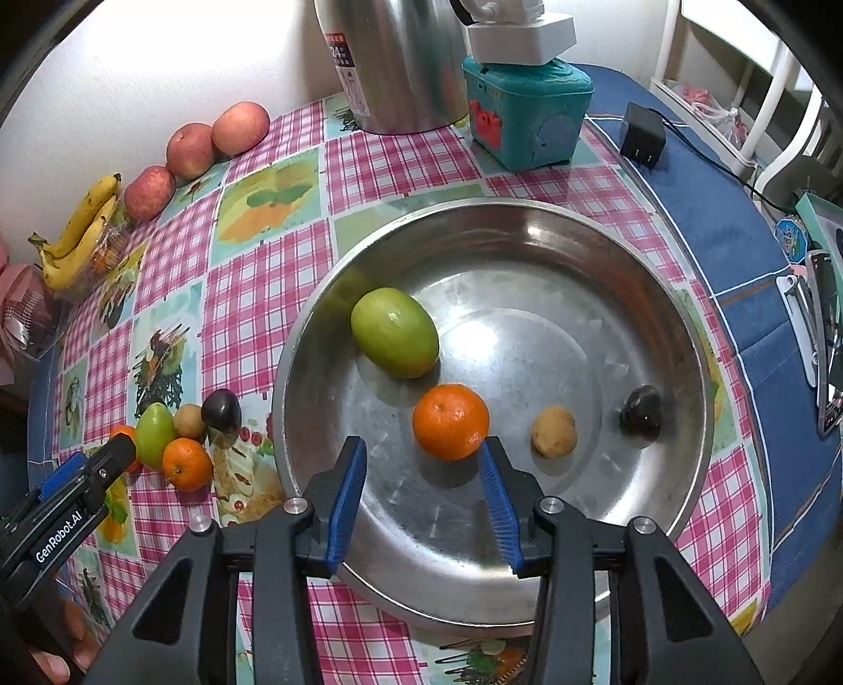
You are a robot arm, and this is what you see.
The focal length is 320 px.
(1) Tracing a straight line with your finger from the black adapter toward the green fruit located at (393, 329), do you move right or left?
Solution: left
(2) Would a gripper moving from the black adapter to the green fruit located at (393, 329) need to go leftward in the frame?
Solution: yes
(3) To drag the dark fruit located at (221, 408) toward the middle of the image, which side of it do you hold, right or left?
Solution: right
